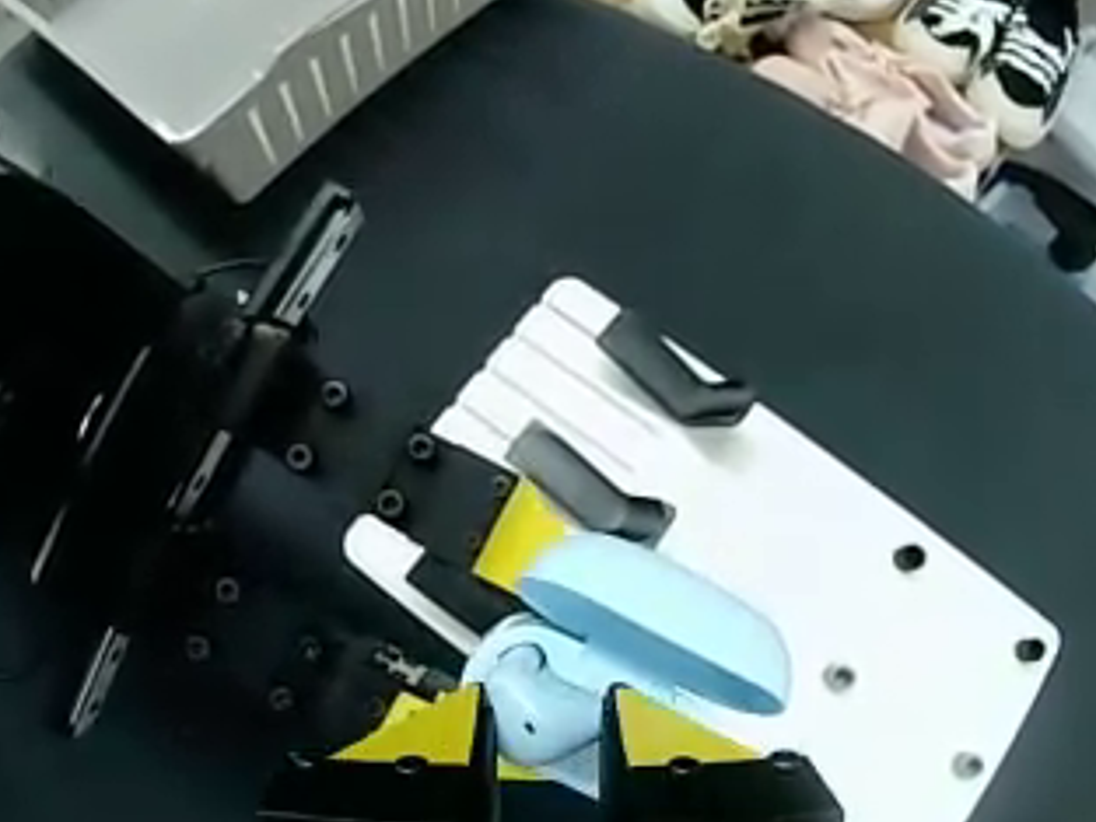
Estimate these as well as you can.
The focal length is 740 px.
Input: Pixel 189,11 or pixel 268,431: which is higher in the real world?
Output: Pixel 268,431
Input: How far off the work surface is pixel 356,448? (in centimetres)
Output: 17.5 centimetres
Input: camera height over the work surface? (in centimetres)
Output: 30.9 centimetres
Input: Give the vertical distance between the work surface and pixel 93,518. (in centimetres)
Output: 18.1 centimetres
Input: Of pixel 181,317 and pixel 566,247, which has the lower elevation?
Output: Pixel 566,247
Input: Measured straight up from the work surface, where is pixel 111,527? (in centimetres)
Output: 17.8 centimetres
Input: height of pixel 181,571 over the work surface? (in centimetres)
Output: 17.3 centimetres
